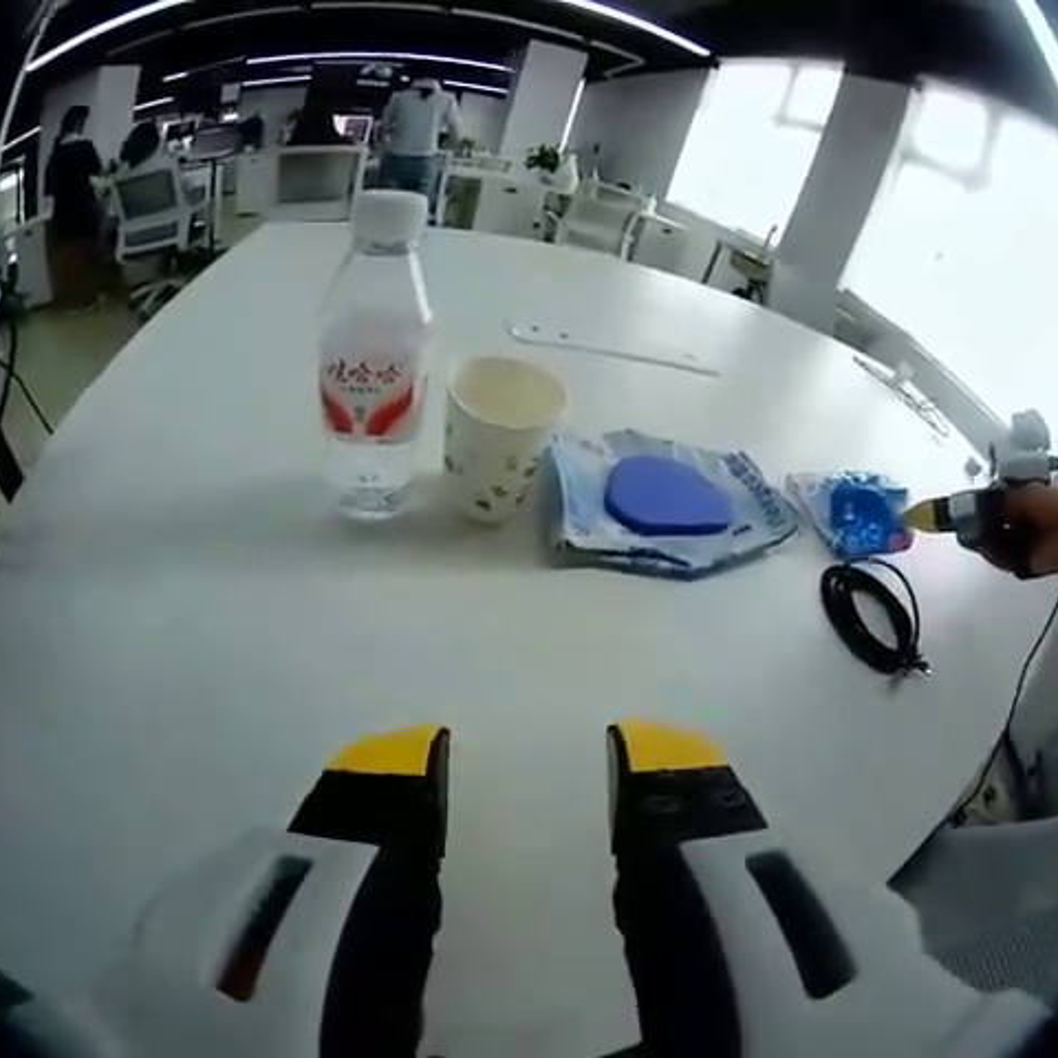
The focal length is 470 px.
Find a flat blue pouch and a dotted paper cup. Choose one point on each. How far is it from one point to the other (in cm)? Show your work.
Flat blue pouch: pixel (660, 499), depth ≈ 31.8 cm
Dotted paper cup: pixel (501, 437), depth ≈ 22.3 cm
Offset in the image plane ≈ 10.8 cm
Depth offset = 31.8 - 22.3 = 9.5 cm
Total distance = √(offset in the image plane² + depth offset²) = √(10.8² + 9.5²) = 14.4 cm
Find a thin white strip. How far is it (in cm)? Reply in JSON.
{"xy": [609, 347], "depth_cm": 52.8}
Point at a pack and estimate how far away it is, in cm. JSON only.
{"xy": [843, 508], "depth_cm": 36.4}
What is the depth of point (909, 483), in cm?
55.4
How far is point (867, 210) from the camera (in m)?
1.788
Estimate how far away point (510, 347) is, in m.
0.463
